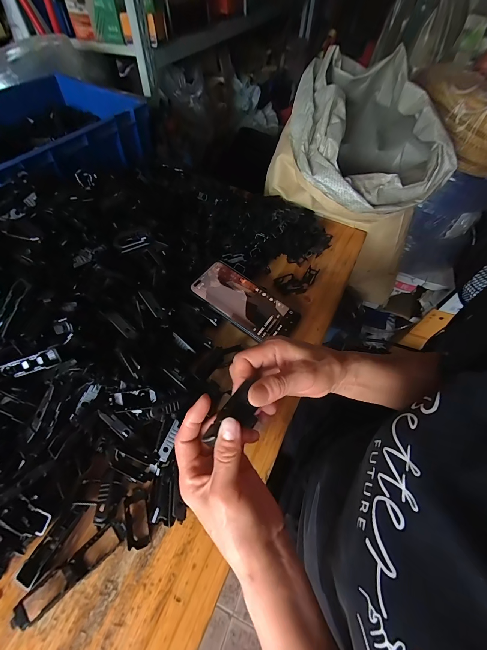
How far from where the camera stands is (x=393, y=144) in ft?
2.164

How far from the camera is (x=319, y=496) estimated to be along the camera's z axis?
1.072 feet

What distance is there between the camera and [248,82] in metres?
1.371

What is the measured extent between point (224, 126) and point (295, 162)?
0.898m

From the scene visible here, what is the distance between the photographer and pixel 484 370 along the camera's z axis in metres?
0.191

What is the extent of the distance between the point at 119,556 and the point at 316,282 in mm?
434

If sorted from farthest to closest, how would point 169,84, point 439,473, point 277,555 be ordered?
point 169,84 > point 277,555 > point 439,473

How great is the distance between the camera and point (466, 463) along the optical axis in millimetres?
171

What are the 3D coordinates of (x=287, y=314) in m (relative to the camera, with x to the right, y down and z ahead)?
(0.067, -0.016, 0.406)

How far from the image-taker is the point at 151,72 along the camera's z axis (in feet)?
2.746

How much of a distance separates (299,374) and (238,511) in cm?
11.5

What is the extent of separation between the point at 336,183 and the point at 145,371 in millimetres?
436

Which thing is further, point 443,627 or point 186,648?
point 186,648

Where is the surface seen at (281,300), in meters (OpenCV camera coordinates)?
(0.061, -0.039, 0.425)

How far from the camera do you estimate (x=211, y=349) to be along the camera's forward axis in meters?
0.367

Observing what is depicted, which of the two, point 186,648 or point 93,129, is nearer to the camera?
point 186,648

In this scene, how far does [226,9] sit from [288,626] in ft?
5.319

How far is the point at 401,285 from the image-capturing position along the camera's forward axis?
91.1 cm

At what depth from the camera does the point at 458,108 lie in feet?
1.843

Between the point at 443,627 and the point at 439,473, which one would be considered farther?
the point at 439,473

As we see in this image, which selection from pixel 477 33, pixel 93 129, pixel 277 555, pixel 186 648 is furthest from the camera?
pixel 477 33

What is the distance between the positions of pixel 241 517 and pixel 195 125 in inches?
51.28

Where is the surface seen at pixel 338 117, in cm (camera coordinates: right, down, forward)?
(17.3, -37.7, 49.1)
